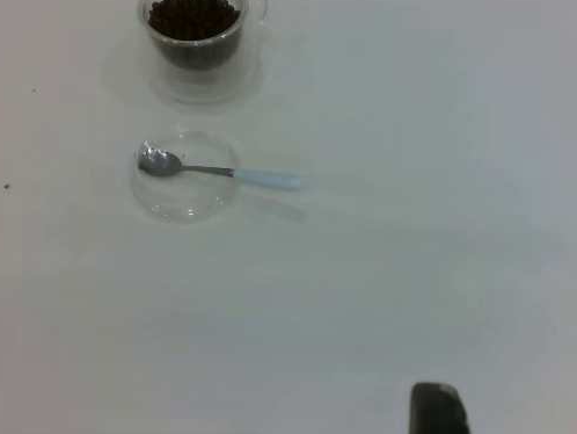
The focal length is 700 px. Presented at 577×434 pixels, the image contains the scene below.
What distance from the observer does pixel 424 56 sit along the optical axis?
25.27 inches

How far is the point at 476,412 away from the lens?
0.462 meters

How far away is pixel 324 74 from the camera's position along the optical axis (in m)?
0.629

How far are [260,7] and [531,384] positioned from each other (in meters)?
0.419

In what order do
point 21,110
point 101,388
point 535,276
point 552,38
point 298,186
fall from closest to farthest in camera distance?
point 101,388, point 535,276, point 298,186, point 21,110, point 552,38

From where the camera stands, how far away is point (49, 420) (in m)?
0.462

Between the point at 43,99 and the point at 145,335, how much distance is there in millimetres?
243

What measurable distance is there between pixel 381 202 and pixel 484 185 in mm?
86

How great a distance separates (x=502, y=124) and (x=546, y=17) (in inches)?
5.65

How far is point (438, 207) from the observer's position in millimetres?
552

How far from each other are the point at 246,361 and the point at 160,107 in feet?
0.798

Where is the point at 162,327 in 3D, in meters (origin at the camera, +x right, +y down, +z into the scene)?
(-0.088, 0.078, 0.496)

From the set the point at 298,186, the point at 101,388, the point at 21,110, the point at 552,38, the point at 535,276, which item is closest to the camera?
the point at 101,388

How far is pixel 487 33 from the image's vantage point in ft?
2.158

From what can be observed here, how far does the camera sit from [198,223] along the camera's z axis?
54.5cm

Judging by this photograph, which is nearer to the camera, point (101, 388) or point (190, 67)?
point (101, 388)

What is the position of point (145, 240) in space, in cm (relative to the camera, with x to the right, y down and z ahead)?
(-10.8, 1.8, 53.6)

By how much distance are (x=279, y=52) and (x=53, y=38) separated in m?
0.203

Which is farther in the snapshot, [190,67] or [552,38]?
[552,38]

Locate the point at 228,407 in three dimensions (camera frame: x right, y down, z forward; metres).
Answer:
(-0.039, 0.126, 0.465)

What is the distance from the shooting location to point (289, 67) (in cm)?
63.4

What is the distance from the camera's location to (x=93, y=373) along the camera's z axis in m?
0.479

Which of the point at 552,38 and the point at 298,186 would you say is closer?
the point at 298,186
